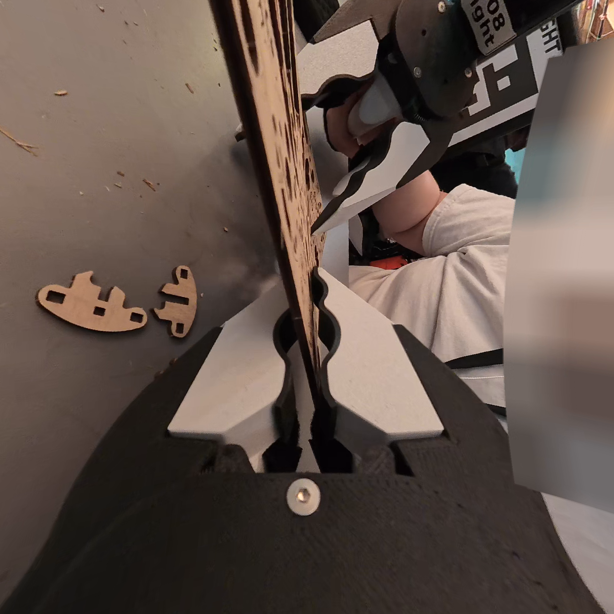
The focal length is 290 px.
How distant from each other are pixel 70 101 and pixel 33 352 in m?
0.088

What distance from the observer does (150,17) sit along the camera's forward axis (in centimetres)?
13.3

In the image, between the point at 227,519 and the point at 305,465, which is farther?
the point at 305,465

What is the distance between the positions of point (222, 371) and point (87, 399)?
0.161 feet

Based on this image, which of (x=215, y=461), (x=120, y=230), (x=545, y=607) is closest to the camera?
(x=545, y=607)

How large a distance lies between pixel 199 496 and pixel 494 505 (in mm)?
53

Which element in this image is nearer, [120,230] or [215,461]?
[215,461]

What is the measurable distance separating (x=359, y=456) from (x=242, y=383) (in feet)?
0.116

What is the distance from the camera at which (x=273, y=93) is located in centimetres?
6.0

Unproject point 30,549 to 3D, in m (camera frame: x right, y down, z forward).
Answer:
(-0.072, 0.063, 0.079)

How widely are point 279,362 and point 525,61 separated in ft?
2.561

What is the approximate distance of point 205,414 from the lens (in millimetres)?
70

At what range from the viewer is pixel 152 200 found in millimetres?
121

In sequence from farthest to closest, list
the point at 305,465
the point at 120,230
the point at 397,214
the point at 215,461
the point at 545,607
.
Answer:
the point at 397,214 > the point at 305,465 > the point at 120,230 > the point at 215,461 > the point at 545,607

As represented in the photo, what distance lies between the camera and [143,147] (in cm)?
12.1

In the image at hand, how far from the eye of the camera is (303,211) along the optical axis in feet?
0.375

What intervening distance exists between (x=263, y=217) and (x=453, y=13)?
0.177 m

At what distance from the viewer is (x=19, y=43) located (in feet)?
0.298

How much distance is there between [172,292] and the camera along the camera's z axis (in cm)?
12.0

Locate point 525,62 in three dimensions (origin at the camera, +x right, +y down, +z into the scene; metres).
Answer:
(0.417, -0.467, 0.524)

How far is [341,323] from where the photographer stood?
9.7cm

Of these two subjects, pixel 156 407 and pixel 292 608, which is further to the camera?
pixel 156 407

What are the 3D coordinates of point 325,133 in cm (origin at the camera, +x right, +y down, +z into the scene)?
(1.9, -17.6, 28.4)
